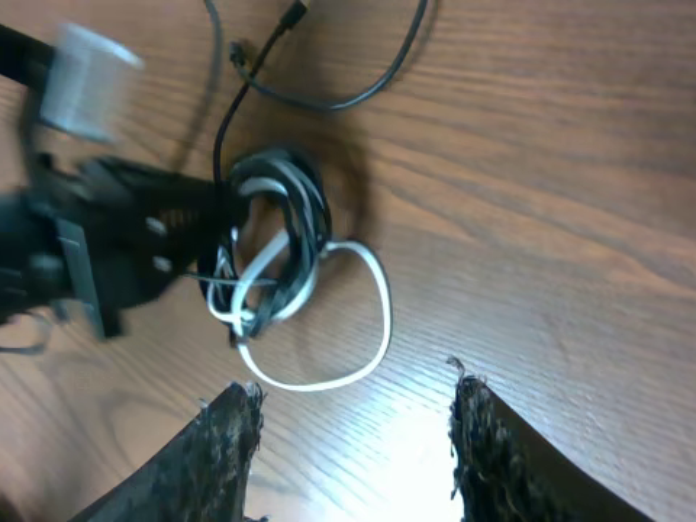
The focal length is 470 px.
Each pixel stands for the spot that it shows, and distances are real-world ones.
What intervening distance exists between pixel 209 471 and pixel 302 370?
9.27 inches

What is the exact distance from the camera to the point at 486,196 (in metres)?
0.251

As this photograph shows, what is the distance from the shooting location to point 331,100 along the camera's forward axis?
302mm

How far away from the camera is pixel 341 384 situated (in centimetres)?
28.8

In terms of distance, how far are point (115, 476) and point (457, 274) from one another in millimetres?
336

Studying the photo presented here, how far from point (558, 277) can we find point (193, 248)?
0.629 ft

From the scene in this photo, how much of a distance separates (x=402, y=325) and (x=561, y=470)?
0.684 feet

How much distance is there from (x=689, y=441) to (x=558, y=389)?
5.4 cm

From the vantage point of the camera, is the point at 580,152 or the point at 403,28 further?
the point at 403,28

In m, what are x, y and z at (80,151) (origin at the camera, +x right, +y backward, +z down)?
(-0.254, -0.439, -0.104)

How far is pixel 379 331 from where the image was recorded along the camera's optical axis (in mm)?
277

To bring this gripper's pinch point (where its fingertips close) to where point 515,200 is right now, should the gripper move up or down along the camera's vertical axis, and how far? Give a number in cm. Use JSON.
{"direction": "up", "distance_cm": 6.5}

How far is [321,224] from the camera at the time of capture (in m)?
0.268

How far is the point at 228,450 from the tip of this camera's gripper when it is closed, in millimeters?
24

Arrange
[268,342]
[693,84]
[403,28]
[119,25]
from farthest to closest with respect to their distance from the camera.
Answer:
[119,25]
[268,342]
[403,28]
[693,84]

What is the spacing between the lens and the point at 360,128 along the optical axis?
0.954 ft

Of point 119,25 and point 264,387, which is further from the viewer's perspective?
point 119,25

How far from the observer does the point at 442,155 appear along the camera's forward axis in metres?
0.264

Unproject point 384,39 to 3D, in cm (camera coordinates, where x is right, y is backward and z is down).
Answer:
(2.2, -28.6, -13.5)

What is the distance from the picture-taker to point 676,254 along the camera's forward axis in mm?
208

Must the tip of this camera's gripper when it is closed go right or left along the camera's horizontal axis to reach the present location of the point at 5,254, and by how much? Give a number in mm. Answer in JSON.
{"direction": "left", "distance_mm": 143}

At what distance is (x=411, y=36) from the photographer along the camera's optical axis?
0.904 feet

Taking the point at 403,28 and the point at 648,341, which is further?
the point at 403,28

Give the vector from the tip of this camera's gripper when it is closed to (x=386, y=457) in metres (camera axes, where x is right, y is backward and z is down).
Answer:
(0.024, -0.175, 0.078)

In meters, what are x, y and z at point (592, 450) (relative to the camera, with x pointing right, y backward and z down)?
(0.114, -0.220, 0.088)

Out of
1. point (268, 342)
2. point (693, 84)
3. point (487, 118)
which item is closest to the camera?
point (693, 84)

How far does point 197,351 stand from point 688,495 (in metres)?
0.298
